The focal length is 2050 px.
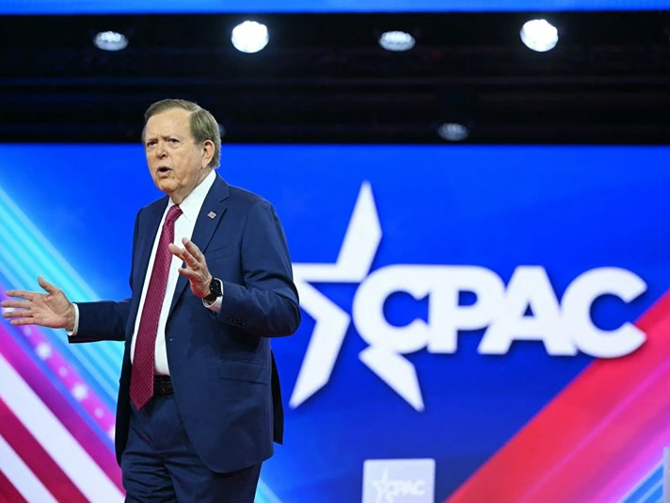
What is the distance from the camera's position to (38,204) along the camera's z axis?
33.9ft

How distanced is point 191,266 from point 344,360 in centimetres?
541

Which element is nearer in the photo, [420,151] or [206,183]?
[206,183]

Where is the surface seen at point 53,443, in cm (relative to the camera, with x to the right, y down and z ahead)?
(-138, 94, 1004)

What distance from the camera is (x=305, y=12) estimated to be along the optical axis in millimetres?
9860

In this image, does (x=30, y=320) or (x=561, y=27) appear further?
(x=561, y=27)

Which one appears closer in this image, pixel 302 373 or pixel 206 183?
pixel 206 183

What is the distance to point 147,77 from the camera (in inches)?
408

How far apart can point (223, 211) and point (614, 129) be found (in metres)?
5.16

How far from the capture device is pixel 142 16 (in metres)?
10.1

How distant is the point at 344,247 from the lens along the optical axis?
10.1 meters

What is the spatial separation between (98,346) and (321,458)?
122cm

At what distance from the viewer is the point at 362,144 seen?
10.2 metres

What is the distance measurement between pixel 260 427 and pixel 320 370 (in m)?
4.75

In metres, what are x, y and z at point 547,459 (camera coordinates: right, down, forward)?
(1.01, 0.99, 9.79)

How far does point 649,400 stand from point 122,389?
498 centimetres

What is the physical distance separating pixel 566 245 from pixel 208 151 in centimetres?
471

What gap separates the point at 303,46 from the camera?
33.4ft

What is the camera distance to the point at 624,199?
10063mm

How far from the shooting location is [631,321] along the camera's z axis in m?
9.94

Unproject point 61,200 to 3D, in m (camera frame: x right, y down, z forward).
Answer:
(-1.37, -0.26, 10.33)
